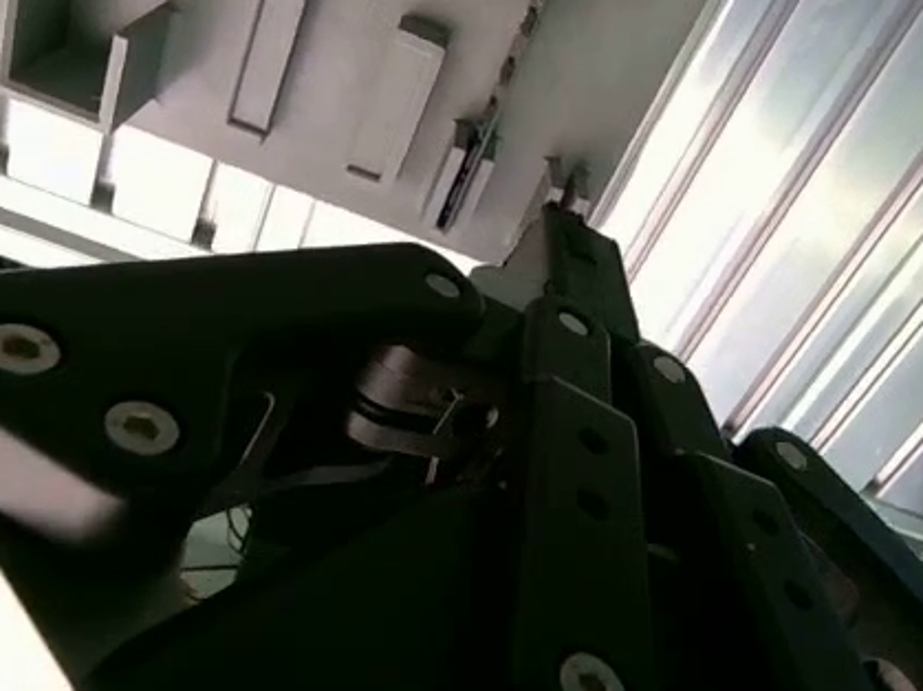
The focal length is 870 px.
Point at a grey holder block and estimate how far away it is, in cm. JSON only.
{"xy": [93, 80], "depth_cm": 28.7}
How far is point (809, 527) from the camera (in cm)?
11.2
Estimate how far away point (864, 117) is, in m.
0.311
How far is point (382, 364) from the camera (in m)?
0.106
